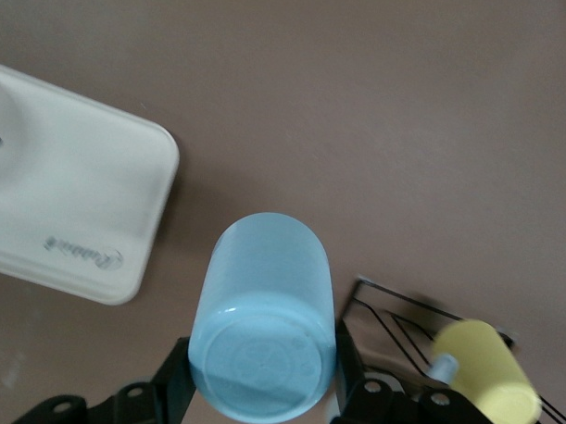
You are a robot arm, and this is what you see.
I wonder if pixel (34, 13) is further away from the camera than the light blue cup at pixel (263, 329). Yes
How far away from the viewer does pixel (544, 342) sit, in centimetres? 47.8 centimetres
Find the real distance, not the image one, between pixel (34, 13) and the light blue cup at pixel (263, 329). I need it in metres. 0.432 metres
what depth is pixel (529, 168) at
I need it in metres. 0.434 metres
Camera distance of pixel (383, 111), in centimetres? 41.2 centimetres
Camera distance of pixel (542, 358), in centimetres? 48.3 centimetres
